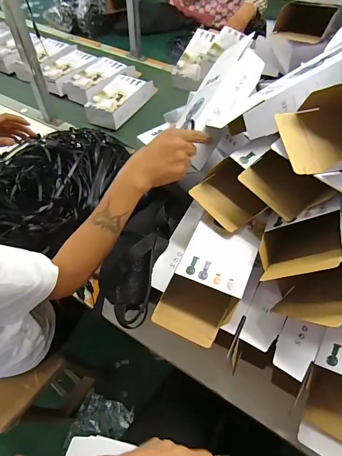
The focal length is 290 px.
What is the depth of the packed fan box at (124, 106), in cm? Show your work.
Endpoints: (94, 125), (143, 80)
Actual span ≈ 20.0 cm
Apparent span = √((143 − 94)² + (125 − 80)²) = 67 px
Depth = focal length × actual span / apparent span = 290 × 20.0 / 67 = 86.6 cm
